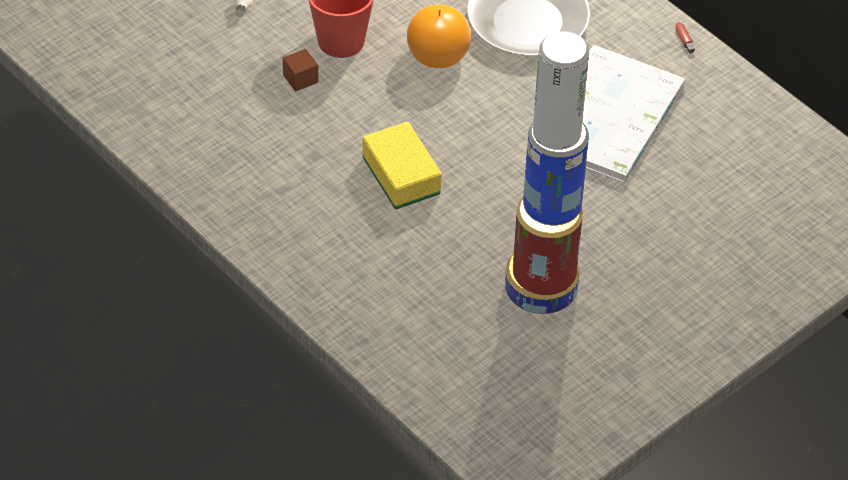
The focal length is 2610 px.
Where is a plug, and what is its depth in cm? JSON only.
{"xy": [684, 37], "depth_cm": 327.5}
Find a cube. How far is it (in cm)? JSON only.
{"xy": [300, 70], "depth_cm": 319.5}
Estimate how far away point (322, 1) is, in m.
3.253
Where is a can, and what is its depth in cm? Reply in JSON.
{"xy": [560, 90], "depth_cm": 272.5}
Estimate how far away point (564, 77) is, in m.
2.710
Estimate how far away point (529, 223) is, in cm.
289.4
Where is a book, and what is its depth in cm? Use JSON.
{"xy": [623, 110], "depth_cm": 318.8}
